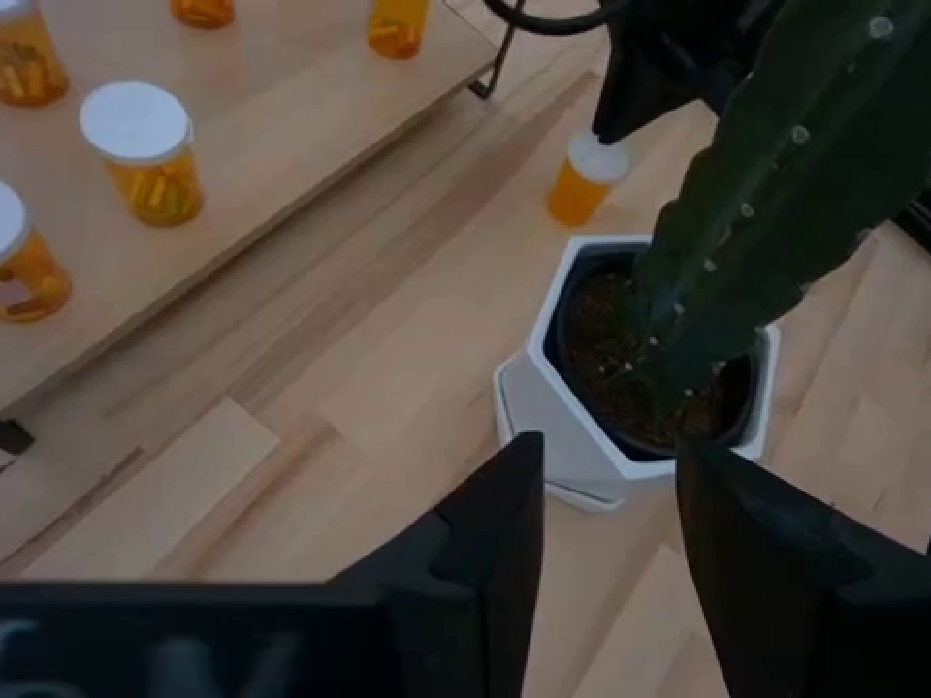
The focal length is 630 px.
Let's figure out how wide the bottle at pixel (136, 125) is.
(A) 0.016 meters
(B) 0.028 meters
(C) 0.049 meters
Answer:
(C) 0.049 meters
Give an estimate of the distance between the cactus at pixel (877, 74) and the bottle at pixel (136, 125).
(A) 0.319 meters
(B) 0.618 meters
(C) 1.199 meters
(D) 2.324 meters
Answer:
(A) 0.319 meters
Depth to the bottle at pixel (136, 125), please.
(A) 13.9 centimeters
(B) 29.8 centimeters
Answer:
(B) 29.8 centimeters
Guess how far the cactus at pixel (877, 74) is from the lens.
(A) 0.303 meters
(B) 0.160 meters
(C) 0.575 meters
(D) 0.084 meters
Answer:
(B) 0.160 meters
